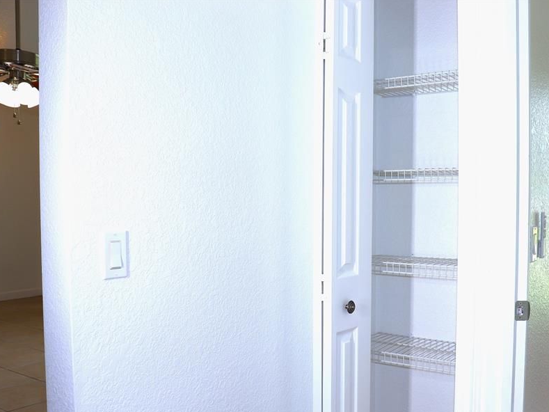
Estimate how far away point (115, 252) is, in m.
1.396
